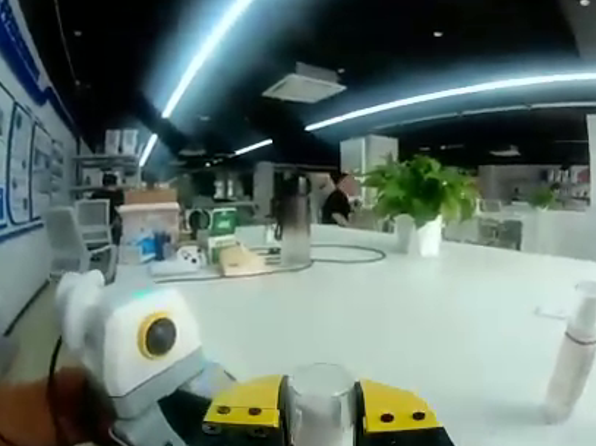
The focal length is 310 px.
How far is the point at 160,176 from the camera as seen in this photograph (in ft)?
18.367

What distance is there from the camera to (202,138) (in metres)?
5.657

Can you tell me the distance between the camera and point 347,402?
0.308 feet

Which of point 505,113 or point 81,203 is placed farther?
point 505,113

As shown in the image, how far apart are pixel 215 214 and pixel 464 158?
214.79 inches

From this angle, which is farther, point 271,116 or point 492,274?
point 271,116

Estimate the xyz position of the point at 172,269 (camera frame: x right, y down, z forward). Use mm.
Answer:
(-306, 110, 705)

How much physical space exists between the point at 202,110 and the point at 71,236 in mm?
3709

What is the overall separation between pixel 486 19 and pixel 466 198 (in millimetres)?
2596

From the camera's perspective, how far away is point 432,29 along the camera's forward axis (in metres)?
2.502

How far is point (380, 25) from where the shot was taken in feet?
8.537

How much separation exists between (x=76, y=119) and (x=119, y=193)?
2.019 meters

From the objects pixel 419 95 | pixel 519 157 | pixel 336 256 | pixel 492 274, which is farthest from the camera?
pixel 519 157

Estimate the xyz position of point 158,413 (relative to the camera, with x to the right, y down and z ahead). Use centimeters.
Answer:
(-8.4, 10.8, 14.3)

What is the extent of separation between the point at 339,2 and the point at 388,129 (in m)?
3.480

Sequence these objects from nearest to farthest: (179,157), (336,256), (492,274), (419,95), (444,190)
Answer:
(492,274)
(444,190)
(336,256)
(419,95)
(179,157)

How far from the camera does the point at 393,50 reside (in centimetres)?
302.3

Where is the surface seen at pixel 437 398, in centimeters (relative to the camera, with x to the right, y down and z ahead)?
(12.7, 16.6, 23.7)

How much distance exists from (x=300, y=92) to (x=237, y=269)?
4008 mm

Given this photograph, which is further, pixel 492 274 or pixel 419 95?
pixel 419 95

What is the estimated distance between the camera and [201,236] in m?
0.868

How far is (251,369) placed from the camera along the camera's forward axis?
0.312m

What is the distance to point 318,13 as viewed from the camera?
2.535 metres
